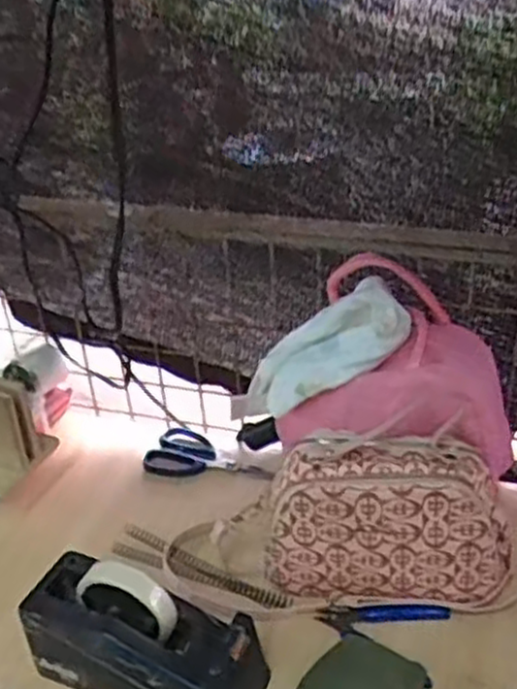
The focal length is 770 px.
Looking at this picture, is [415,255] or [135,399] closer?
[415,255]

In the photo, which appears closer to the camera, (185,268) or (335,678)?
(335,678)

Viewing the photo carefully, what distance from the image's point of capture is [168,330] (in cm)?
101.7

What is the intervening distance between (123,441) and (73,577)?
43.0cm

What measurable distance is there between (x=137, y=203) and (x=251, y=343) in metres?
0.223

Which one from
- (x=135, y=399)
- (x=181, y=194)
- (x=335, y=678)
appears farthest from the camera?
(x=135, y=399)

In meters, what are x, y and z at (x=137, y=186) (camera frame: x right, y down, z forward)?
(-0.143, -0.186, 0.913)

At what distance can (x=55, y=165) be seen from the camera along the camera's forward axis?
0.947 meters

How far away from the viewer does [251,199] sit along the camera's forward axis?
2.865ft

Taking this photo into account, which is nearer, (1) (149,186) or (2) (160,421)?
(1) (149,186)

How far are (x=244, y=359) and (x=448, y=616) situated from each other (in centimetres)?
41.3

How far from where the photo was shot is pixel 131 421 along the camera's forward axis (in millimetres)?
1114

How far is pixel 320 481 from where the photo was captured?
0.690 metres

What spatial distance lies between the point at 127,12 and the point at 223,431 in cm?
53.7

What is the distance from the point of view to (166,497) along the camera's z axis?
0.935 meters

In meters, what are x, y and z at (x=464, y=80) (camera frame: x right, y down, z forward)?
(0.209, -0.268, 0.779)

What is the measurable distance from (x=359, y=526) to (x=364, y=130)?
41.1 cm

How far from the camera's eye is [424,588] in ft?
2.408

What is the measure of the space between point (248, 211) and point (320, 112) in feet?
0.456

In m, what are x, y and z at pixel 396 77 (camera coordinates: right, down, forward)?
(0.141, -0.273, 0.787)

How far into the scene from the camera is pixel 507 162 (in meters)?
0.827

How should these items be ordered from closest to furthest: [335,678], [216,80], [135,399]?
1. [335,678]
2. [216,80]
3. [135,399]

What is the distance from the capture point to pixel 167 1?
31.23 inches
